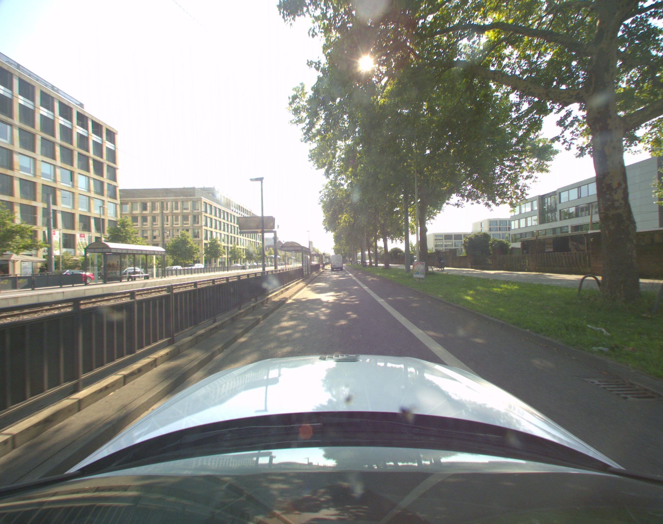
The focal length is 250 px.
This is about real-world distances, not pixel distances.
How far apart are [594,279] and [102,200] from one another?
69.9 m

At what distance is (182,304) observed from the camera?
4343mm

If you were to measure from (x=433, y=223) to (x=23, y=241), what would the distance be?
1813 inches

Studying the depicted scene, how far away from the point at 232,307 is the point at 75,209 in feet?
194

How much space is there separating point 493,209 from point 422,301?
15253mm

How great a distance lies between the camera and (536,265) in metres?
19.1

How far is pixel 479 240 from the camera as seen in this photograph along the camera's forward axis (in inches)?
1070

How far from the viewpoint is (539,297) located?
25.2 ft

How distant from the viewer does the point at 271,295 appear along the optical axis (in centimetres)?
970

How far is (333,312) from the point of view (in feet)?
24.3

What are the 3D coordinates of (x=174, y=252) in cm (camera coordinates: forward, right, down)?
(4619, -3018, -148)

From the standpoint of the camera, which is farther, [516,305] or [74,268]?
[74,268]

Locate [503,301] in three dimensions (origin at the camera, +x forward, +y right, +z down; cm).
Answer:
(773, 520, 126)

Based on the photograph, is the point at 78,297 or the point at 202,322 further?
the point at 78,297

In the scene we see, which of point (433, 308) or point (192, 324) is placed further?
point (433, 308)

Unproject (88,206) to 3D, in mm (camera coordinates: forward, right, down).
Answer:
(46969, -46931, -10126)

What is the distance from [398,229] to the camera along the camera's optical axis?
138ft

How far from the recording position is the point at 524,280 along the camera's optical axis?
13566 mm

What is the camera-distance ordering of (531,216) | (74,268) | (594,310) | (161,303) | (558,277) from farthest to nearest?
(531,216), (74,268), (558,277), (161,303), (594,310)

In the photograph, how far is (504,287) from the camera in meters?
10.8

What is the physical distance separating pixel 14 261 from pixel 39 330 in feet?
170

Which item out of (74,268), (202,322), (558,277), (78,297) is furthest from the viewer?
(74,268)

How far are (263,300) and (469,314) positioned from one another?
6.37 meters
